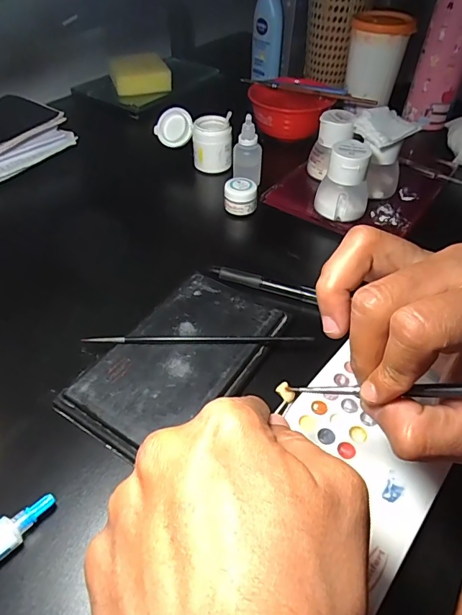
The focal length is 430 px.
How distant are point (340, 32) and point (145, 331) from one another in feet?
1.746

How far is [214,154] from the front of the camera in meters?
0.481

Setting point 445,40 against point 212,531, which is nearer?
point 212,531

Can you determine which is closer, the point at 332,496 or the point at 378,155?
the point at 332,496

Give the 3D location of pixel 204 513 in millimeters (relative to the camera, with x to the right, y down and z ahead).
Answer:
(-8, 64, 132)

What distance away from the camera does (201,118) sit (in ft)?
1.582

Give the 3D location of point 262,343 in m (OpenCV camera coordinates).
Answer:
(0.023, 0.026, 0.306)

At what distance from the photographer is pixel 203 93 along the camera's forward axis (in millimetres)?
671

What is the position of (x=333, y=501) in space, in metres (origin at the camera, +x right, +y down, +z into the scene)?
(0.034, 0.064, 0.140)

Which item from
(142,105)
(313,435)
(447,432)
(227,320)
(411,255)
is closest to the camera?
(447,432)

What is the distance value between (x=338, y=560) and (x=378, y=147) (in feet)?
1.225

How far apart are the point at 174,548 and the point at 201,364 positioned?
165 mm

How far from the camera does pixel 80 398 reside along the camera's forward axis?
27.2 cm

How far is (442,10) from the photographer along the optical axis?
501 millimetres

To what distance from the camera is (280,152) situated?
548mm

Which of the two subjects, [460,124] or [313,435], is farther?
[460,124]

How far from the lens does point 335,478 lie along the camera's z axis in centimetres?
14.8

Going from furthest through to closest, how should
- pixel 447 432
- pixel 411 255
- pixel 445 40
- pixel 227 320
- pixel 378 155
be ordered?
1. pixel 445 40
2. pixel 378 155
3. pixel 227 320
4. pixel 411 255
5. pixel 447 432

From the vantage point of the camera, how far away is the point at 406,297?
7.10 inches

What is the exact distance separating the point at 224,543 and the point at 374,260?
0.442 ft

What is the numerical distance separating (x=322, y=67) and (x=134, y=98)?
278 mm

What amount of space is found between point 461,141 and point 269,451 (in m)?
0.499

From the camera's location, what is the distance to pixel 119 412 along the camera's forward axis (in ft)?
0.868
